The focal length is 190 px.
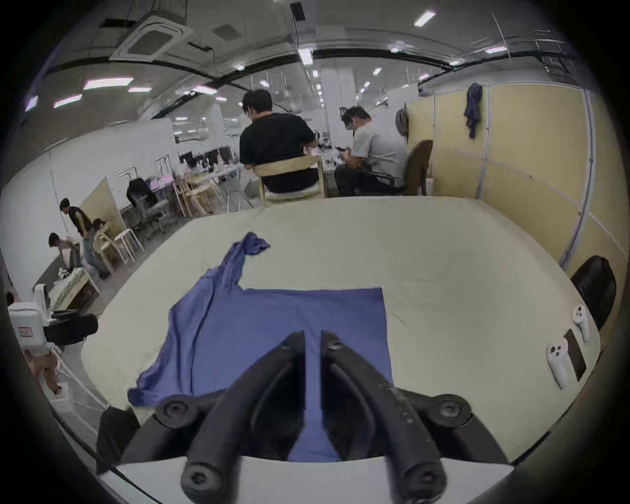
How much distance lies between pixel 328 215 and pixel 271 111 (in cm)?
90.8

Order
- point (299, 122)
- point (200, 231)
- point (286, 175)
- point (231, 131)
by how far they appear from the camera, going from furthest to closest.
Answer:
point (231, 131)
point (286, 175)
point (299, 122)
point (200, 231)

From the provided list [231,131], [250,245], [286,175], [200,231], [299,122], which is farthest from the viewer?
[231,131]

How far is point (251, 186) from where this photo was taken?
1.93m

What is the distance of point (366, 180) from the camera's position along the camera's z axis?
4.336 ft

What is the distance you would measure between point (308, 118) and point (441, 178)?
20.353 feet

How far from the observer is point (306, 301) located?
0.44 m

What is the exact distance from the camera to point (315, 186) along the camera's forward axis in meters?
1.45

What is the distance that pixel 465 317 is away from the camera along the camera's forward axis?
1.036ft

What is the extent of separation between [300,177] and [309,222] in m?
0.72

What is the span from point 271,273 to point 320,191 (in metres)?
1.06

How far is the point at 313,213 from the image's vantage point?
0.87 meters

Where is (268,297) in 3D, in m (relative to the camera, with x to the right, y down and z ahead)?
(-0.123, 0.116, 0.467)

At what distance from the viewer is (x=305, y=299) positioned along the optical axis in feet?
1.47

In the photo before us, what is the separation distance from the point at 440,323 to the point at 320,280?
31.8cm

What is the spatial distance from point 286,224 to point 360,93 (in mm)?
7579

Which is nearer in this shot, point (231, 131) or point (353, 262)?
point (353, 262)

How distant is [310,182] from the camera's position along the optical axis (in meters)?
1.44

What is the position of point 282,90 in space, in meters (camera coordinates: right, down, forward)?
(-1.296, -6.373, 5.432)

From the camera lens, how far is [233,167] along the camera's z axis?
5.104 feet

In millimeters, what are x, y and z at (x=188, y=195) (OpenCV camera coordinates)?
(-2275, -1018, 2733)

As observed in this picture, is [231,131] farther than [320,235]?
Yes

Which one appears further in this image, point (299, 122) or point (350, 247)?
point (299, 122)
